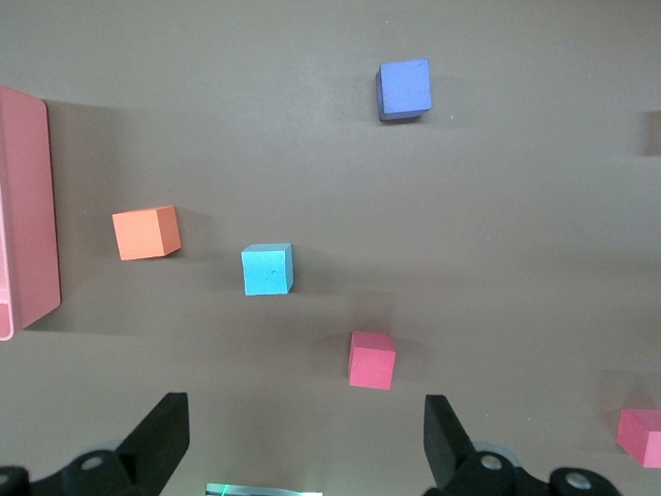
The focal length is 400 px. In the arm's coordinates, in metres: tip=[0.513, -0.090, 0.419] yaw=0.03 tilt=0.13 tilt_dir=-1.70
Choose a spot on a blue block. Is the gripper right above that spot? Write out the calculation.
Blue block: pixel (403, 82)
Going straight down, the gripper lands at: (332, 231)
Gap right in the image ≈ 0.091 m
Gap up in the image ≈ 0.192 m
Image right, in the arm's axes = (cos(yaw), sin(yaw)) = (cos(0.03), sin(0.03)) = (1.000, 0.030)
Image up, in the arm's axes = (-sin(yaw), cos(yaw)) = (-0.030, 1.000)
Move = gap right · image right + gap up · image up = 0.091 · (1.000, 0.030) + 0.192 · (-0.030, 1.000) = (0.085, 0.195) m
Goal = tip + move = (0.513, -0.090) + (0.085, 0.195) = (0.598, 0.105) m
Length of the move = √(0.085² + 0.195²) = 0.213 m
Lined up (within 0.02 m)? 0.213 ≥ 0.02, so no
